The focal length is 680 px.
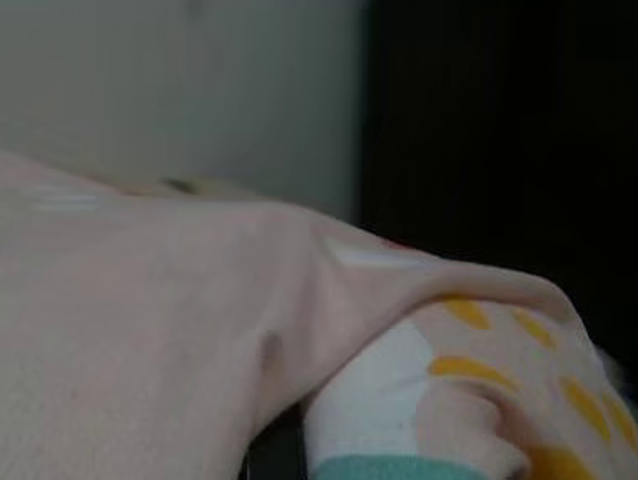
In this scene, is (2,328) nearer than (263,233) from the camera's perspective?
Yes

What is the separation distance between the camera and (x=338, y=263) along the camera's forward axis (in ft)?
0.358

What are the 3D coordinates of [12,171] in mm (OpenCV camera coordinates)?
(-84, -19, 182)

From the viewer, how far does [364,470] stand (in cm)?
7.0

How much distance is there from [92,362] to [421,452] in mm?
38

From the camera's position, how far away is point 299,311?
0.094m

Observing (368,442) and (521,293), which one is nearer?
(368,442)

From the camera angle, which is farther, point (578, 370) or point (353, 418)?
point (578, 370)

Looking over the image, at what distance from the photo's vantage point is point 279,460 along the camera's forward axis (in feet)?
0.241

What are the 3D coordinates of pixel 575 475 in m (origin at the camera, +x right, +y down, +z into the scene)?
(0.033, 0.030, 0.088)

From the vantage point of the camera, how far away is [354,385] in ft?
0.276

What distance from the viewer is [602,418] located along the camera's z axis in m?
0.099

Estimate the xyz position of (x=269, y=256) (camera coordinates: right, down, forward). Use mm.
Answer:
(-8, 3, 106)

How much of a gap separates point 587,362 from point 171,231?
7.0cm

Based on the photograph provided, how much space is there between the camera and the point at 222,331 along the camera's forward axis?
8.5 centimetres

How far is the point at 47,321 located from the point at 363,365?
0.132 ft

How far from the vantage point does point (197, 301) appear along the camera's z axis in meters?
0.091

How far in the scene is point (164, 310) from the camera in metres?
0.087

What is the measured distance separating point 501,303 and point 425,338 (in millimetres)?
23

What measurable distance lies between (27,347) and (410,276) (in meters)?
0.058
